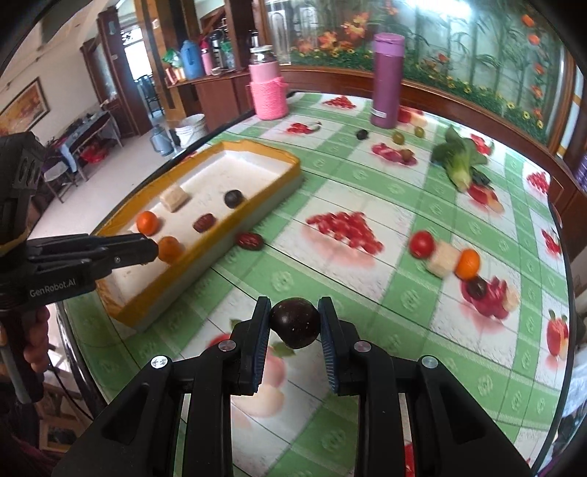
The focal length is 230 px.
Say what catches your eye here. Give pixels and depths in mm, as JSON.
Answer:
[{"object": "dark plum", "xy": [295, 323], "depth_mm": 105}, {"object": "pink jar", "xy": [268, 88], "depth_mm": 403}, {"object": "red date", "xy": [250, 240], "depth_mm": 241}, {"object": "tomato", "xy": [421, 244], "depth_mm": 209}, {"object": "tray", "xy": [257, 205], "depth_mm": 252}, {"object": "purple flask", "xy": [386, 79], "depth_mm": 330}]

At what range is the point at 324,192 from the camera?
299 millimetres

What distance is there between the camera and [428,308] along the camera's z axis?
0.192m

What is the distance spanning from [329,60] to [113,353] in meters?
1.468

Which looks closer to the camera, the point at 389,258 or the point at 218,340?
the point at 218,340

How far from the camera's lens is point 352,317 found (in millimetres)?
198

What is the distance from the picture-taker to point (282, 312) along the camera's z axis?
0.357 feet

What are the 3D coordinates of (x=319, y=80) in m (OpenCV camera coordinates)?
(0.162, -0.951, 1.046)

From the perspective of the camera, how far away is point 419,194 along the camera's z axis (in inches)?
11.26

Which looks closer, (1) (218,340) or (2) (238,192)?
(1) (218,340)

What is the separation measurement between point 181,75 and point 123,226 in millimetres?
1838

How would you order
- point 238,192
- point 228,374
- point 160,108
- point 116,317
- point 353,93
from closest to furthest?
point 228,374, point 116,317, point 238,192, point 353,93, point 160,108

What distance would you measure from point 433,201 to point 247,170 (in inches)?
11.45

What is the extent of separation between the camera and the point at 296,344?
10.9 cm

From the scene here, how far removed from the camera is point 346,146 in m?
0.371

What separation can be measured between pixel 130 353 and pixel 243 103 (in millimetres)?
1571

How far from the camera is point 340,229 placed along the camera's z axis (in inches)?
10.17

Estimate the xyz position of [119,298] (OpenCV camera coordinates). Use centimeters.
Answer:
(-21.5, 6.6, 21.4)
